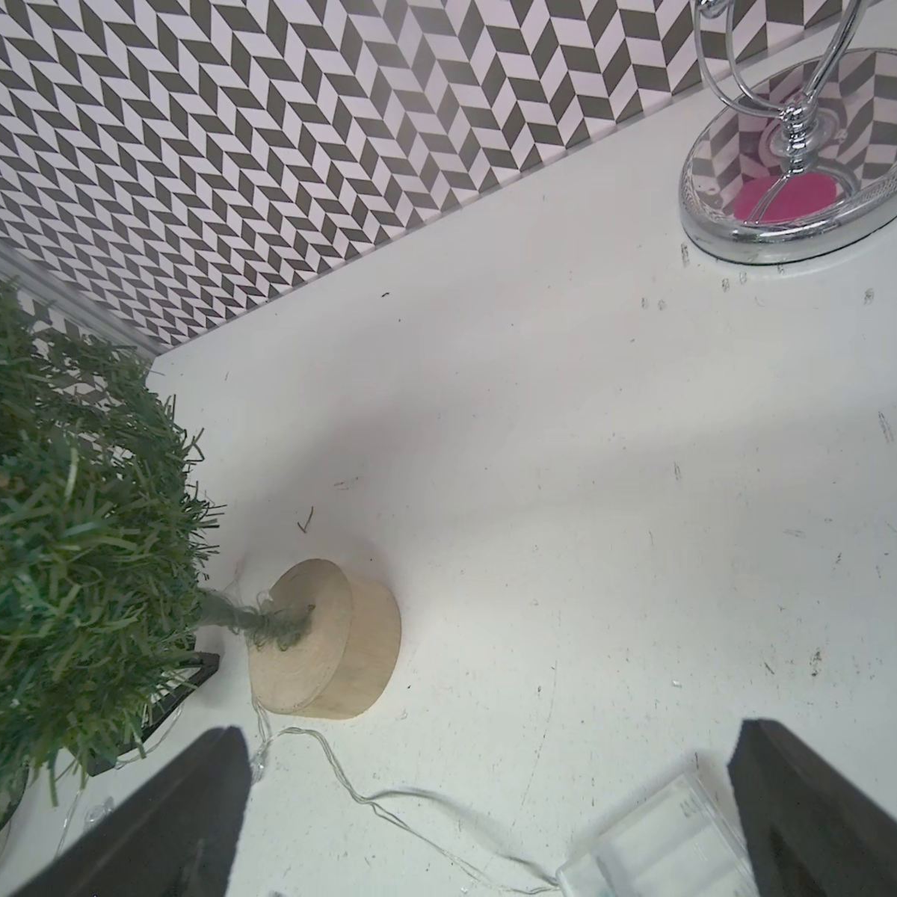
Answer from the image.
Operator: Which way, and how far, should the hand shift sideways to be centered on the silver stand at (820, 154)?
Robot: 8.5 in to the right
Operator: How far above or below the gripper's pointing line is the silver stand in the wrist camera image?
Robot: 4.3 in up
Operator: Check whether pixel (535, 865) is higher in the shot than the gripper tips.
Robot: no
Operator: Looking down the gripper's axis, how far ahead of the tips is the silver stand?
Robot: 11.1 in
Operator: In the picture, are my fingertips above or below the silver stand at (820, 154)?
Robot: below
